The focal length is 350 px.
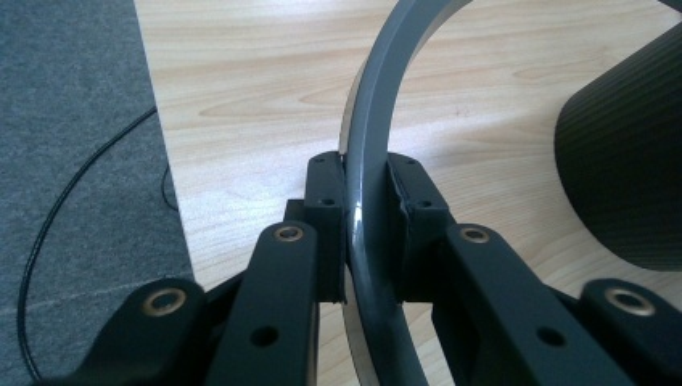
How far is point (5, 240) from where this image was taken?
28.31 inches

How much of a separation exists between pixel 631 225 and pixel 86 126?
1.01 metres

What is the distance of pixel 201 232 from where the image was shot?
0.761 ft

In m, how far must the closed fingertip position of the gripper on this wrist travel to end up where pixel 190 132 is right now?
0.18

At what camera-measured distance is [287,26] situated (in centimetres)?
29.2

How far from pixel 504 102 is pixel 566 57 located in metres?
0.11

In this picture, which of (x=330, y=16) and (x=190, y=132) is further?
(x=330, y=16)

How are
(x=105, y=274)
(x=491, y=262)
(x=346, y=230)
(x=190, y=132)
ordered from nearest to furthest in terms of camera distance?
(x=491, y=262)
(x=346, y=230)
(x=190, y=132)
(x=105, y=274)

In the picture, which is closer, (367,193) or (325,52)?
(367,193)

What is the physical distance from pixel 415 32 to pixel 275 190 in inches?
6.72

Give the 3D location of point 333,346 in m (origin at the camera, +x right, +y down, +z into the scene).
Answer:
(-0.005, 0.103, 0.234)

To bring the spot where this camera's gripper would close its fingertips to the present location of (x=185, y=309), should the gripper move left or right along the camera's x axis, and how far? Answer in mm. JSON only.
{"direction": "left", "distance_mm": 35}

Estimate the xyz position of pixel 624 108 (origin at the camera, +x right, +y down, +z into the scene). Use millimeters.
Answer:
(224, -67, 273)

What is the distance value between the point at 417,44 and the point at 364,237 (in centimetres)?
6.0

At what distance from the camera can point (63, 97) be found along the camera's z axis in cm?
82.2

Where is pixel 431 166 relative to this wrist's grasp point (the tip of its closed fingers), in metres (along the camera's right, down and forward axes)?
(0.066, -0.024, 0.179)

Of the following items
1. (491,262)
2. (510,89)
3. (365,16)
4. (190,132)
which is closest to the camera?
(491,262)

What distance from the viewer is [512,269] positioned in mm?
65

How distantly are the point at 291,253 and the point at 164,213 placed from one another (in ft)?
2.77

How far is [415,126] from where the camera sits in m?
0.30

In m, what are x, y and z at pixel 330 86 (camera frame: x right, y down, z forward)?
(-0.009, -0.088, 0.287)

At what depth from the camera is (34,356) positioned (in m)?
0.68

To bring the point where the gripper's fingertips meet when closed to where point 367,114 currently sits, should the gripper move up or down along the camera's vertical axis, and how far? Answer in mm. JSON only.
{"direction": "up", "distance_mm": 23}

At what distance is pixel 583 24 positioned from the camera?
39.4cm

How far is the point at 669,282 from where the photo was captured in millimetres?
323

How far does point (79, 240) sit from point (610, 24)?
3.271ft

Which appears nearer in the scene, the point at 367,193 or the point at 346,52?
the point at 367,193
